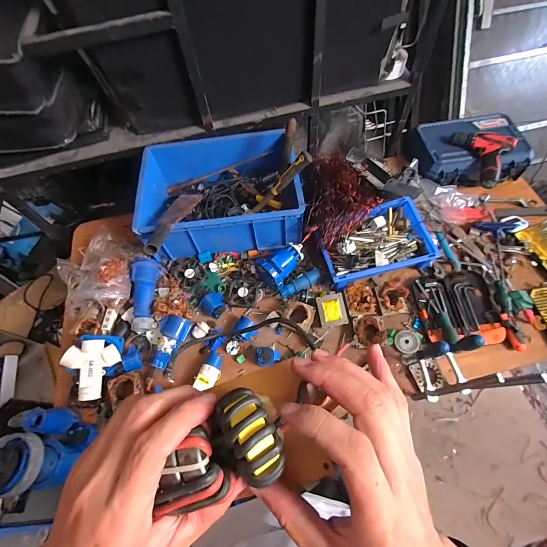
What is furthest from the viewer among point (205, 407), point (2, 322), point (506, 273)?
point (2, 322)

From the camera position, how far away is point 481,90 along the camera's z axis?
1.682 meters

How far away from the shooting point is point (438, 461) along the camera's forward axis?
127.9cm

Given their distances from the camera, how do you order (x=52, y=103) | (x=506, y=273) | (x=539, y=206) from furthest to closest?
(x=539, y=206) > (x=506, y=273) > (x=52, y=103)

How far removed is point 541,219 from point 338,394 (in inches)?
45.86

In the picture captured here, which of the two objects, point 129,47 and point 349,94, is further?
point 349,94

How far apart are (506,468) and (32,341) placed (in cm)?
199.9

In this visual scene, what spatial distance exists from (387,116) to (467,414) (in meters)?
1.422

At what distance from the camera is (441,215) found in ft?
3.285

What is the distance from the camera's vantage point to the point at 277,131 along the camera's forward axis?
107.3 cm

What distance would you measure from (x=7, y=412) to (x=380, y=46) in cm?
158.2

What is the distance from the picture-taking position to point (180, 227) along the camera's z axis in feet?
2.723

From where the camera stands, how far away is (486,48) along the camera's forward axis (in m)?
1.578

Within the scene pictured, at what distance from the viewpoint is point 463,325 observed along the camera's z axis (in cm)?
83.1

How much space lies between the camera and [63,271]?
0.966 meters

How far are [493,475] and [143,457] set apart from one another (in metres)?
1.685

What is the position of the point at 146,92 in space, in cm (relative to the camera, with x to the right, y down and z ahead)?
(-39.1, -55.7, 92.8)

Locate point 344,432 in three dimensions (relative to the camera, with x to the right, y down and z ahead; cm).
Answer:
(3.6, 8.1, 15.4)

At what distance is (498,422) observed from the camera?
1368 mm

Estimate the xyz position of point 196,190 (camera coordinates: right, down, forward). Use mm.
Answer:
(-271, -293, 1058)

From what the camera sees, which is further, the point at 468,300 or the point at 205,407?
the point at 468,300

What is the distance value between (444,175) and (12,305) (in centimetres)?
170.0

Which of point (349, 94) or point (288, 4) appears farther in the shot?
point (349, 94)
